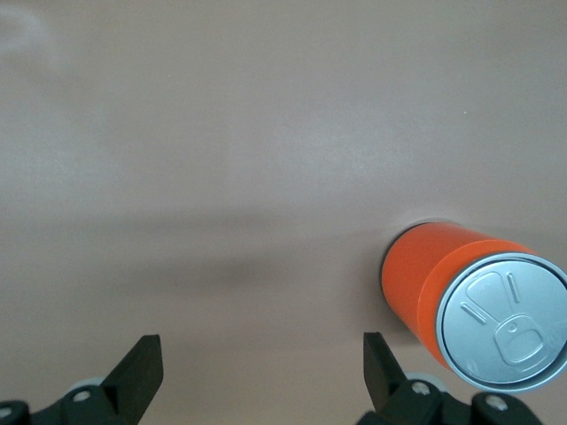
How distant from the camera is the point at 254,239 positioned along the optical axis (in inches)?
23.06

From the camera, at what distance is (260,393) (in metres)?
0.614

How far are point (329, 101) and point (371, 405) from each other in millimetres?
540

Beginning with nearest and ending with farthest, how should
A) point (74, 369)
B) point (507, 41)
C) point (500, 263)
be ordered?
point (500, 263) → point (507, 41) → point (74, 369)

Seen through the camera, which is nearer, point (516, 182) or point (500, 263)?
point (500, 263)

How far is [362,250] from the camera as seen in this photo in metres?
0.587

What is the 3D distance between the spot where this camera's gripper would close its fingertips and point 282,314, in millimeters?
451

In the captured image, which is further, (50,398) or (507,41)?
(50,398)

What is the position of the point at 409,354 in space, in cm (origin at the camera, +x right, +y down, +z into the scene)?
(22.0, 25.0, 60.5)

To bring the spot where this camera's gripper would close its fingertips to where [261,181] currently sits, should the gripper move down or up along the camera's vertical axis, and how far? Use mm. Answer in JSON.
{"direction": "up", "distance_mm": 115}

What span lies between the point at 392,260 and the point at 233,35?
0.444m

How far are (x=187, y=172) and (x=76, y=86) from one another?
0.754 ft

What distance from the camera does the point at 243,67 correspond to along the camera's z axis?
0.557 m

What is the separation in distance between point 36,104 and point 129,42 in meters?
0.187

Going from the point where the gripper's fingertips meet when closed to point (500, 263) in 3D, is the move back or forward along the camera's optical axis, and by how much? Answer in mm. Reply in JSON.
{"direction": "forward", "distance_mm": 215}

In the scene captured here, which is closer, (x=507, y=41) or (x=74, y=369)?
(x=507, y=41)

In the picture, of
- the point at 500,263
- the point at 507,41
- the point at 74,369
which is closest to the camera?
the point at 500,263

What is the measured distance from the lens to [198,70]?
55.8 cm

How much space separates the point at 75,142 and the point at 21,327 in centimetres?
34.4

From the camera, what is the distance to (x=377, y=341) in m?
0.136

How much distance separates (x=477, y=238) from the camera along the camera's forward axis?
1.404 ft

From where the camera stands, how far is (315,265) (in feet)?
1.935

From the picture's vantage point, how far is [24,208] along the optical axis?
58.2 centimetres

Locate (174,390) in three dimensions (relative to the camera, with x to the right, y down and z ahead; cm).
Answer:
(-20.2, 31.8, 61.4)

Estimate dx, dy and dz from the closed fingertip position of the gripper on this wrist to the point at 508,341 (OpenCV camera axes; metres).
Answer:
(0.264, 0.085, 0.221)

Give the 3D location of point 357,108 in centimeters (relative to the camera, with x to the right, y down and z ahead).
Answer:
(11.8, -17.4, 56.3)

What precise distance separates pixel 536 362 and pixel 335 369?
0.315 m
